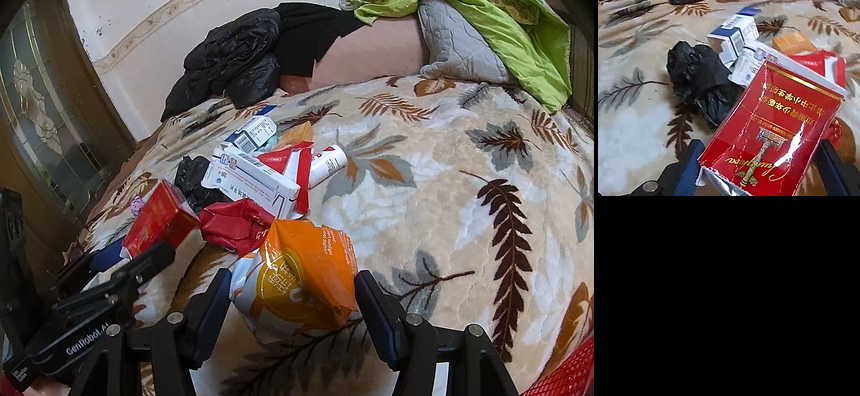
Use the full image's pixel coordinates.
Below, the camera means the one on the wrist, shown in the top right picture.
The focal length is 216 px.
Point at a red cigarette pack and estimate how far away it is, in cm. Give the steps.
Location: (772, 131)
Opposite edges: (732, 110), (810, 162)
Size in pixels = √((810 − 732)² + (162 − 110)²) = 94 px
Real size ≈ 5.0 cm
Depth = focal length × real size / size in pixels = 216 × 5.0 / 94 = 11.5 cm
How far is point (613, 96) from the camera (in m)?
0.224
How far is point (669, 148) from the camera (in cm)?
18.7
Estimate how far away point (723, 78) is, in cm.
20.6
